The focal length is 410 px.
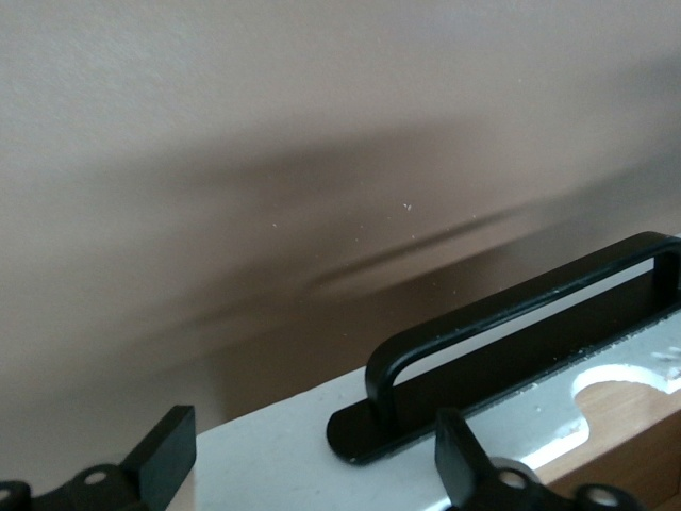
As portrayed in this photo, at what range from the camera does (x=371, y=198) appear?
0.291 m

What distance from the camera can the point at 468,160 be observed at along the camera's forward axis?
0.310m

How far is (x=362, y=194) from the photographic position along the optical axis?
28.7 centimetres

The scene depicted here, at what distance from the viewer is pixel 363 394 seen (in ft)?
0.596

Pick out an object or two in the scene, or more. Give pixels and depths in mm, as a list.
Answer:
- handle (507, 303): 163 mm
- panel (288, 446): 167 mm

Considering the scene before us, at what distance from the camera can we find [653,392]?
174mm

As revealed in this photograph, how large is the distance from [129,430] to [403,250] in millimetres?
234

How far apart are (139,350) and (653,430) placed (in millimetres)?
308

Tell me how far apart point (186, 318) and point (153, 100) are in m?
0.135

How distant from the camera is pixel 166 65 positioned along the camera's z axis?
219 millimetres

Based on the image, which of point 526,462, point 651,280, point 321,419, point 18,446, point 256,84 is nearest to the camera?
point 526,462

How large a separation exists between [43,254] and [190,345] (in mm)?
102

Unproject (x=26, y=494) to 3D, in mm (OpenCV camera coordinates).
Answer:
(-76, 56, 98)

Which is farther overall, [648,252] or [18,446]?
[18,446]

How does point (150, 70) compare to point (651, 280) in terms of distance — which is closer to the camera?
point (651, 280)

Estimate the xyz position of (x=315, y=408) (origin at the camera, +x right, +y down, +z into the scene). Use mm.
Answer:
(-12, 64, 179)

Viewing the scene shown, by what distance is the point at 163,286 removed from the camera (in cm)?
25.9

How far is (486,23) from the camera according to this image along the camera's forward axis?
27.7 centimetres
